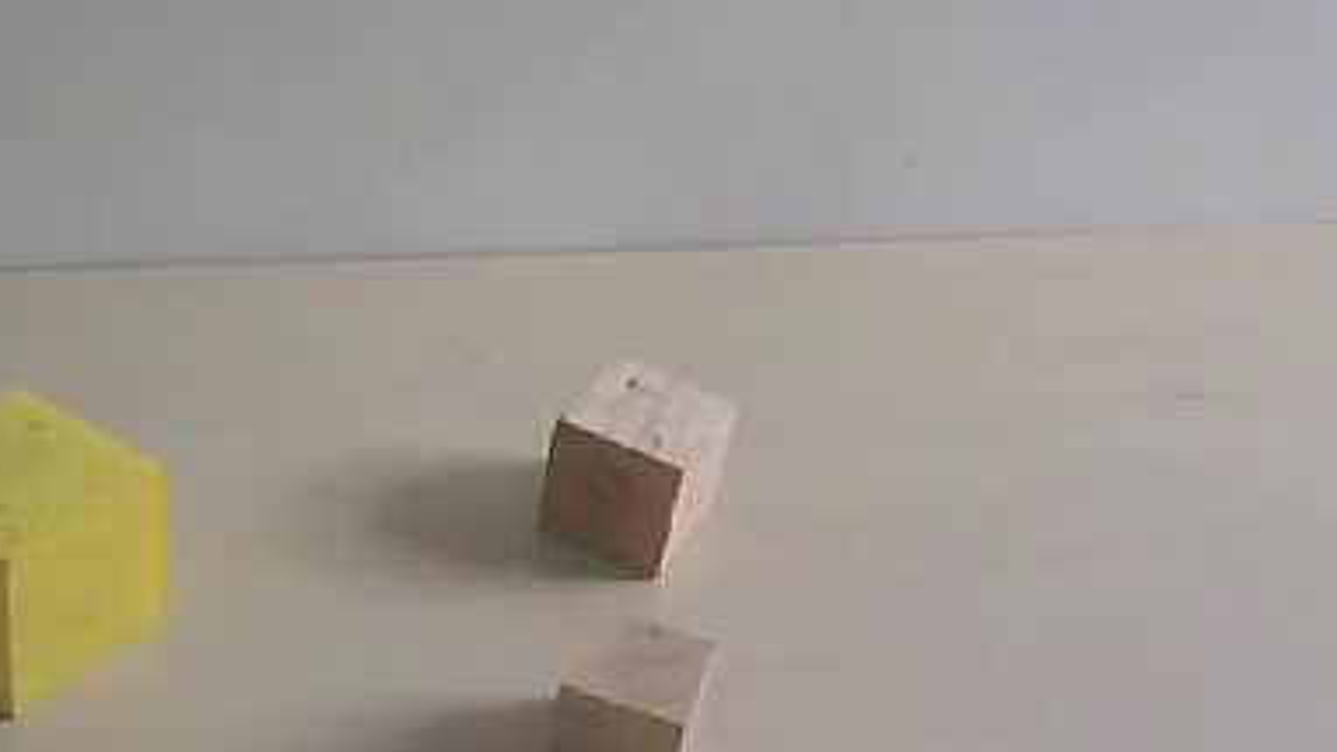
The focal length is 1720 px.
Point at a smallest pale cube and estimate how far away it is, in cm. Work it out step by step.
Position in the image: (631, 697)
Endpoints: (560, 688), (692, 726)
Size in the image = √((692 − 560)² + (726 − 688)²) = 137 px
Physical size ≈ 3.9 cm
Distance = focal length × physical size / size in the image = 1720 × 3.9 / 137 = 49.0 cm
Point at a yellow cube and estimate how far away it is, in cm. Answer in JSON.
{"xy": [19, 522], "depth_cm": 47.8}
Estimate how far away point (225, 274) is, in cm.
70.5
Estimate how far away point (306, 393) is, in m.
0.65
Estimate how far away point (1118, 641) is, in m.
0.61
